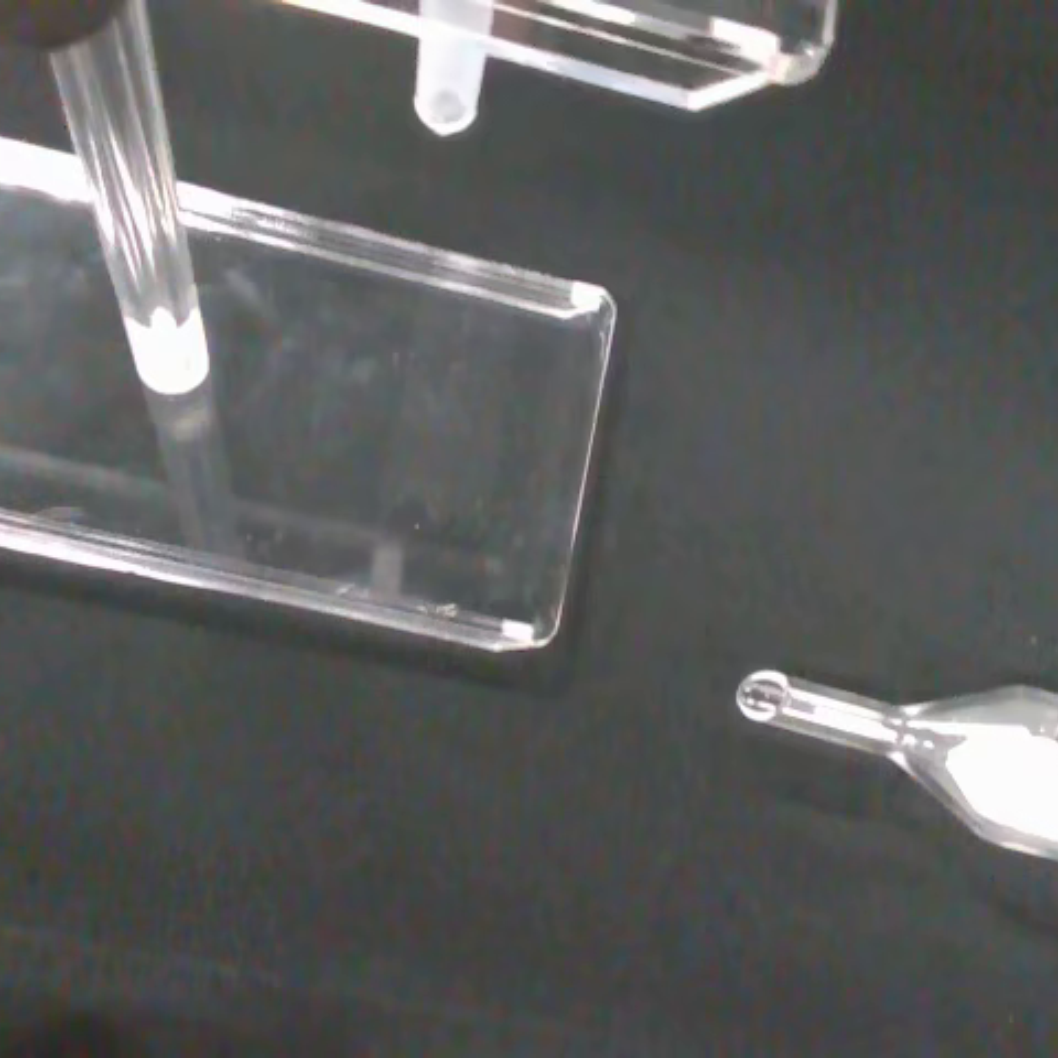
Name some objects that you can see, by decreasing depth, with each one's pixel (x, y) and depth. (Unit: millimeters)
1. white powder: [173, 358]; 301 mm
2. translucent plastic tube: [109, 87]; 216 mm

